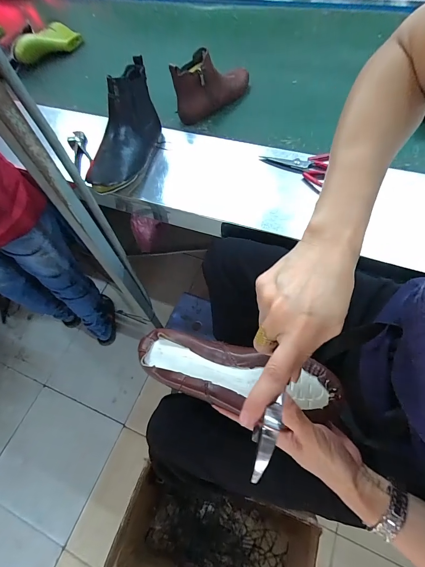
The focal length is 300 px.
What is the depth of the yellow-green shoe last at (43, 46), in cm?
100.2
